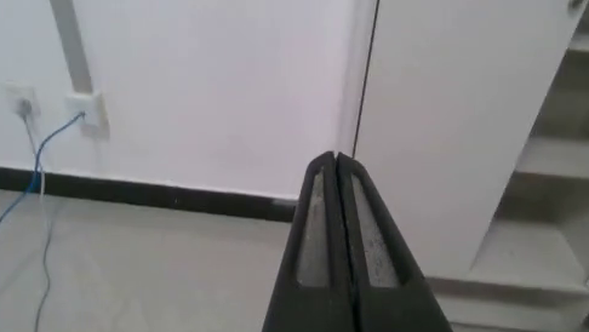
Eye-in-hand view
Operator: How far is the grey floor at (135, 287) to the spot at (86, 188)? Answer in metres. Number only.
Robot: 0.321
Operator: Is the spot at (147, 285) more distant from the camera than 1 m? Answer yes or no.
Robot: no
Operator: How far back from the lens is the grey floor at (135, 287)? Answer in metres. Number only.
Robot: 0.842
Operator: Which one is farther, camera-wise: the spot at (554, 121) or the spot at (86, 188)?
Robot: spot at (86, 188)
